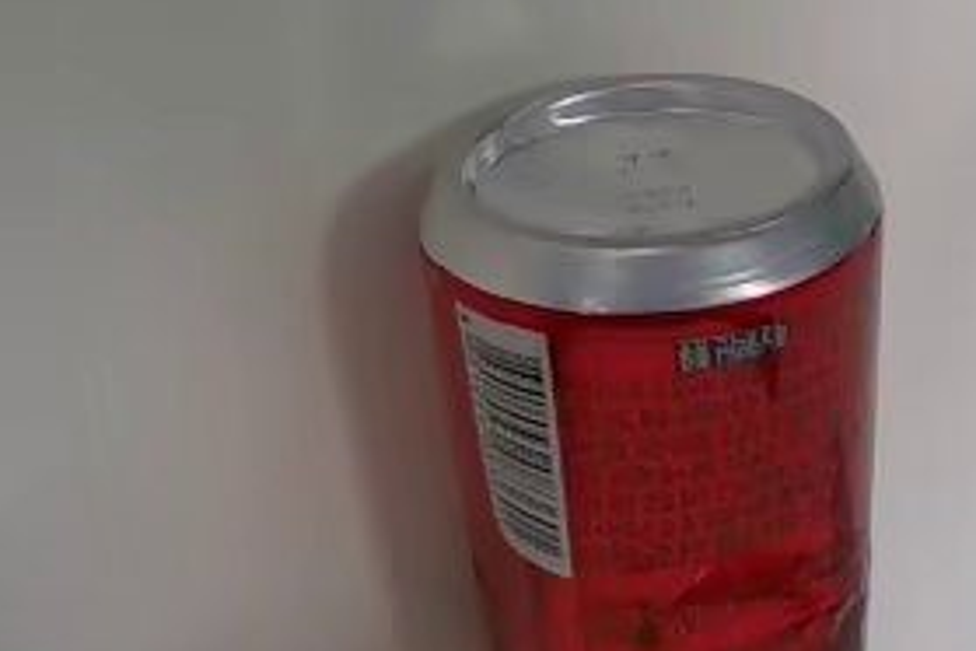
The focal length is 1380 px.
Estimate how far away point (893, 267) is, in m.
0.246
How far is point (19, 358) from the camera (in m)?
0.137
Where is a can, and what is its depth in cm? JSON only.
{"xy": [655, 365], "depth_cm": 13.7}
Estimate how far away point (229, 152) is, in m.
0.145
